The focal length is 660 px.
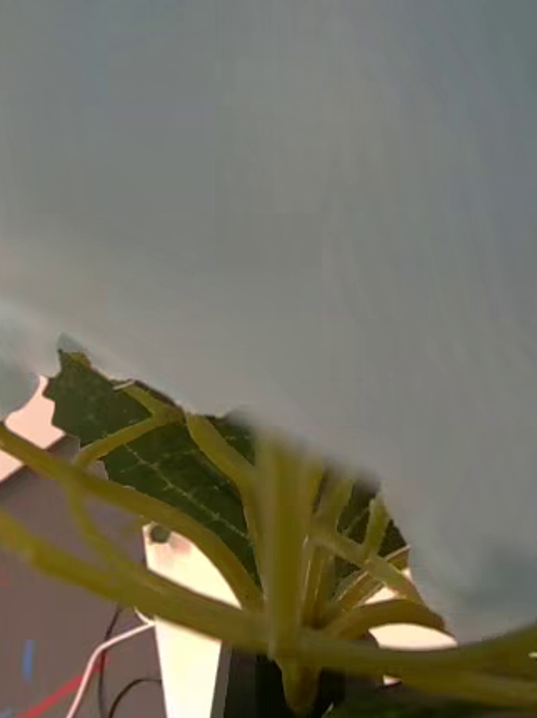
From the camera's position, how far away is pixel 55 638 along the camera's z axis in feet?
6.304

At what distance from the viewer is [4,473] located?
2.810m

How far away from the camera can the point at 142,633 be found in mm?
1735

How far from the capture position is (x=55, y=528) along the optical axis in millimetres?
2338

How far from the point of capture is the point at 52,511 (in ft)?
7.994
